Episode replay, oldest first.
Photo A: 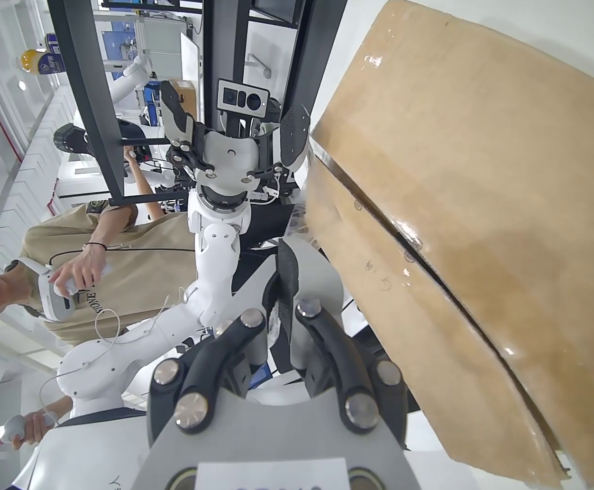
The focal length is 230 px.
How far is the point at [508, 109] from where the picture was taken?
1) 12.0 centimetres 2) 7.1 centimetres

1) 12.0 centimetres

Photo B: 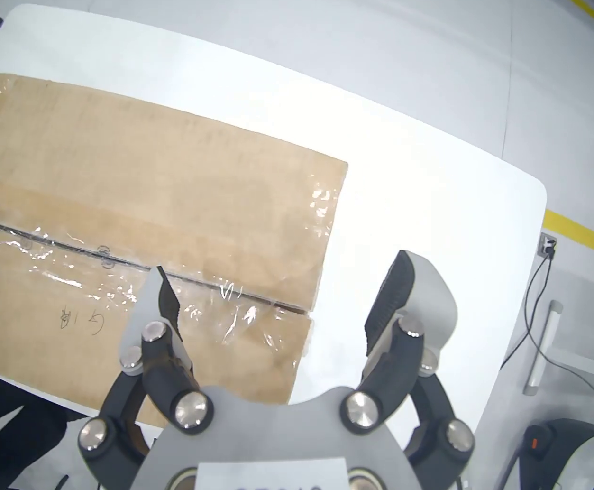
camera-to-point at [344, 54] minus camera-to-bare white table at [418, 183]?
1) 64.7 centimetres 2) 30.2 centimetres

1) 64.7 centimetres

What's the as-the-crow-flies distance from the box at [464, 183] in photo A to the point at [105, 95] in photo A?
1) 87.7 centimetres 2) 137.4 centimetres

1) 87.7 centimetres

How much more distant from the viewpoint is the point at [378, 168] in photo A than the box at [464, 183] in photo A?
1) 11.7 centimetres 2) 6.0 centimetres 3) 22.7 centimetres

2) 6.0 centimetres

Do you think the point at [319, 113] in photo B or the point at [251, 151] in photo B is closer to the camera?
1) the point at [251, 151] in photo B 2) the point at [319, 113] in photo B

1) the point at [251, 151] in photo B

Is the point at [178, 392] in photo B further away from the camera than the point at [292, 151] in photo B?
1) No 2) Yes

1) No

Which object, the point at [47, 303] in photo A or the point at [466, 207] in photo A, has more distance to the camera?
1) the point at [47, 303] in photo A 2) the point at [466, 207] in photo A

1) the point at [47, 303] in photo A

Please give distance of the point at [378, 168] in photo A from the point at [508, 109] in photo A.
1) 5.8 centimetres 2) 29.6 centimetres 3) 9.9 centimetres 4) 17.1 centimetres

3) 9.9 centimetres

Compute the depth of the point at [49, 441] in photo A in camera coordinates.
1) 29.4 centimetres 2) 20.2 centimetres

1) 29.4 centimetres

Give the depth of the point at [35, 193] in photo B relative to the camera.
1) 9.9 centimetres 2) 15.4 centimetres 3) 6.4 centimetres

2) 15.4 centimetres

